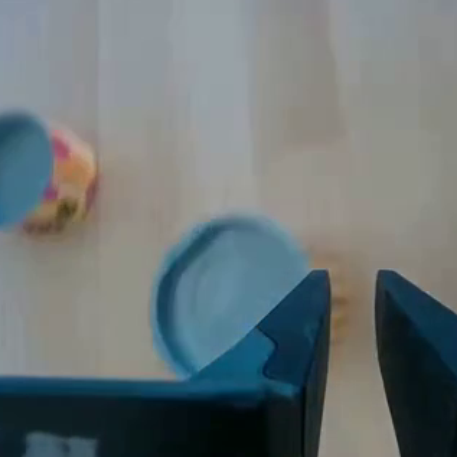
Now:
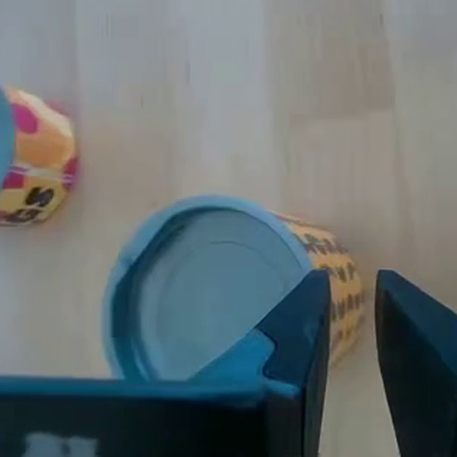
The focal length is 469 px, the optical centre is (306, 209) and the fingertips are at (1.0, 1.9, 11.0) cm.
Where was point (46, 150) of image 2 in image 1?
[75, 171]
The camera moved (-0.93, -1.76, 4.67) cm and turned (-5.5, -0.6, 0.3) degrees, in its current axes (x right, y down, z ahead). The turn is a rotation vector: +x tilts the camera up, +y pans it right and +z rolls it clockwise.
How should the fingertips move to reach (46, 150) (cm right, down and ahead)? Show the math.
In image 1: (75, 171)
Lens distortion: small
With the camera's turn undone = (75, 171) rotated by (5.5, 0.6, -0.3) degrees = (78, 127)
Parallax in x = 78 - 46 = 32 px
Pixels from centre = 78 - 306 = -228 px
Depth = (focal length * move right - pixels from centre * move ahead) / parallax = (469 * (-0.93) - (-228) * 4.67) / 32 = (-436.17 - (-1064.76)) / 32 = 628.59 / 32 = 19.6 cm
Right of the camera = (x - centre x) * depth / focal length = (46 - 306) * 19.6 / 469 = -10.9 cm
Down from the camera = (y - centre y) * depth / focal length = (150 - 209) * 19.6 / 469 = -2.5 cm
Offset = (right, down, depth) - fingertips = (-10.9, -2.5, 19.6) - (1.0, 1.9, 11.0) = (-11.9, -4.4, 8.6) cm
Is that point where the fingertips would close? no
